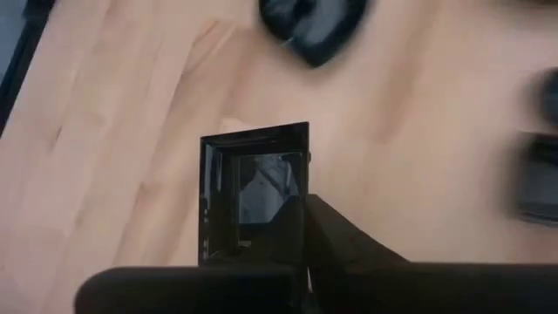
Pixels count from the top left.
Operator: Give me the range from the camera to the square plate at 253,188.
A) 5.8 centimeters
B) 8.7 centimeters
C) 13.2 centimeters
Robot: C
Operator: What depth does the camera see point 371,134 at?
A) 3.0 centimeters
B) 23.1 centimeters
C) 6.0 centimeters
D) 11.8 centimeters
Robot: B
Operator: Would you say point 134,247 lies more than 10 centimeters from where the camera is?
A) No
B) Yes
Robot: B
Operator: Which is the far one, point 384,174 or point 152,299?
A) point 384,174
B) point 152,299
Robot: A
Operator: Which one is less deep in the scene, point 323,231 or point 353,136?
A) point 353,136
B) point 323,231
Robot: B
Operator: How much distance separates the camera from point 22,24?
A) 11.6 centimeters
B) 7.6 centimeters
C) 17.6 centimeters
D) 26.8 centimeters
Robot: D
